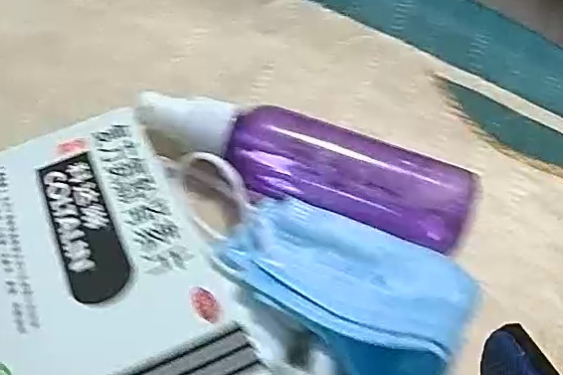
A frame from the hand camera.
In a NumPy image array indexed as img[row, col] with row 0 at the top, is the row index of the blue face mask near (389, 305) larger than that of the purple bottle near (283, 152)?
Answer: Yes
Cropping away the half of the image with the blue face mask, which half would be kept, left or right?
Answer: Left
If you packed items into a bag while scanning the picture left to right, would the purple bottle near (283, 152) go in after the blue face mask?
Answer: No
